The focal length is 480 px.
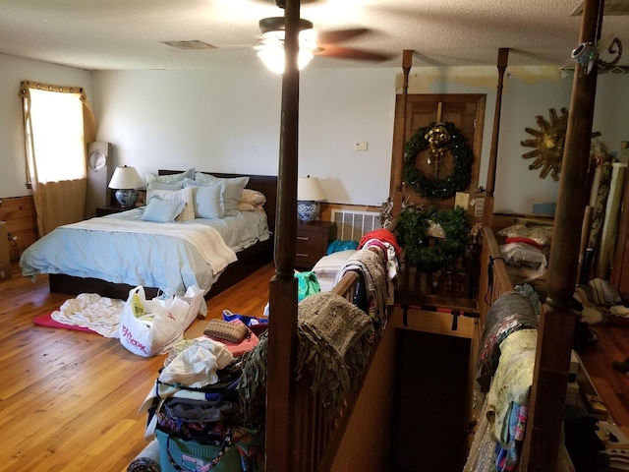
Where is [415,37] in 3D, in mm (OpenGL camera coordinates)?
(741, 1457, -3564)

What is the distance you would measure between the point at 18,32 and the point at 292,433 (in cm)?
406

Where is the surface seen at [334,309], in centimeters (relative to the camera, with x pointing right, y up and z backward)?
(8, -29, -189)

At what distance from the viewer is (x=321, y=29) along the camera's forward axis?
3.34 m

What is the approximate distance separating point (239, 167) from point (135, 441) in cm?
399

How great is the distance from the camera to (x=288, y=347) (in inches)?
55.9

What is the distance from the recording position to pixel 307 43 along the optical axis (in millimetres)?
2979

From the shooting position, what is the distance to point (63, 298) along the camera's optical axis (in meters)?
4.54

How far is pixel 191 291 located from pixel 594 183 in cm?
395

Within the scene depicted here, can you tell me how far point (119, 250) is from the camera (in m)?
4.35

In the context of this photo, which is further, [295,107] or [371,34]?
[371,34]

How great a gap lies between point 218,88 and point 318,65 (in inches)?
56.2

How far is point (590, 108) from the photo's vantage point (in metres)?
0.97

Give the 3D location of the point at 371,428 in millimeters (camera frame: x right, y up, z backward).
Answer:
(382, -1278, -3223)

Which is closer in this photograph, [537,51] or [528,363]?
[528,363]

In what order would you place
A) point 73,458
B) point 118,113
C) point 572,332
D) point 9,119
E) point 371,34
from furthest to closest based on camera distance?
point 118,113 → point 9,119 → point 371,34 → point 73,458 → point 572,332

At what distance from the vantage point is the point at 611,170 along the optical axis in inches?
183

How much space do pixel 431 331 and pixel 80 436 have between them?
2641 millimetres

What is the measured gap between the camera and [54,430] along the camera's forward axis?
2.62 meters

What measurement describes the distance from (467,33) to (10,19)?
3.22 meters

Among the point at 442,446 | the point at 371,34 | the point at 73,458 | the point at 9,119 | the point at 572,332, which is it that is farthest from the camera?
the point at 9,119

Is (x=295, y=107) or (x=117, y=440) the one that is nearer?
(x=295, y=107)

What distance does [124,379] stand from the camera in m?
3.17
